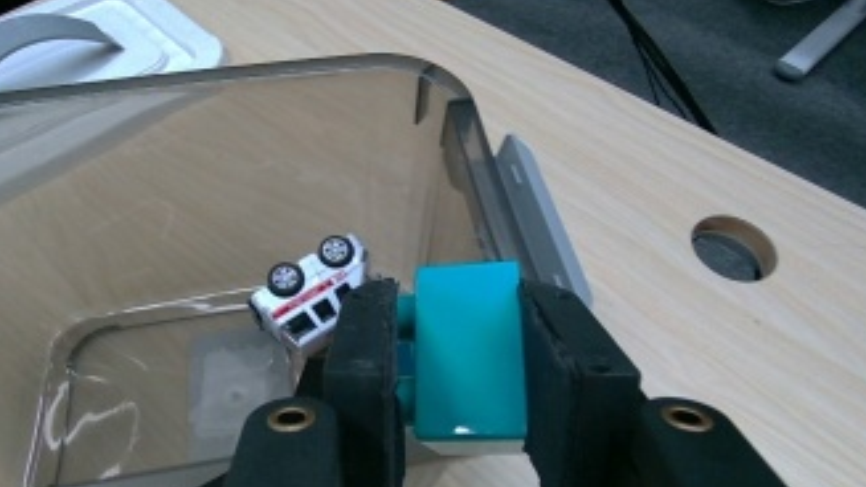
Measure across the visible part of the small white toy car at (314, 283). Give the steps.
Real size: about 6.1 cm
Opposite edges: (276, 338), (349, 234)
Apparent size = sqrt((349 - 276)^2 + (338 - 234)^2) = 127 px
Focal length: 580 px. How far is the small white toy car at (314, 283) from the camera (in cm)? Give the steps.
Distance from the camera = focal length * real size / apparent size = 580 * 6.1 / 127 = 27.9 cm
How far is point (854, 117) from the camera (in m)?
1.335
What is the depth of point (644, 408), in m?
0.070
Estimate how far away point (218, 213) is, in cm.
28.7
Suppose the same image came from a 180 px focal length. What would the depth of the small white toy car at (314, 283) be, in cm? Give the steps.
Distance from the camera = focal length * real size / apparent size = 180 * 6.1 / 127 = 8.6 cm
